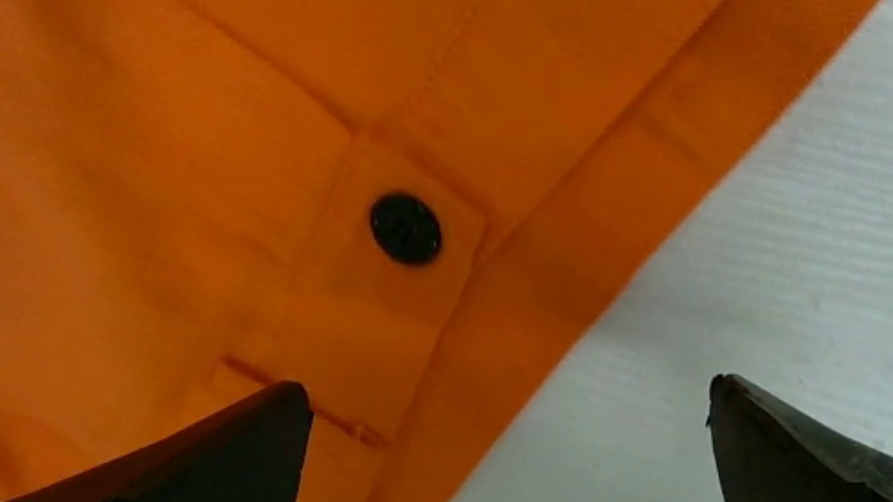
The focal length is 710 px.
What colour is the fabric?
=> The fabric is orange.
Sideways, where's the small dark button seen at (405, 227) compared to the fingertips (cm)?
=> Measured sideways from the fingers, the position of the small dark button seen at (405, 227) is 2.7 centimeters to the left.
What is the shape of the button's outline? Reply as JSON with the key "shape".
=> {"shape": "round"}
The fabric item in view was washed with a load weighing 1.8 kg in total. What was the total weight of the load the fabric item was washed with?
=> The load weighed 1.8 kg in total.
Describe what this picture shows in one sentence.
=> A close-up of orange fabric with stitched seams and a dark button lies on a pale surface, with two dark gripper fingers at the bottom edge.
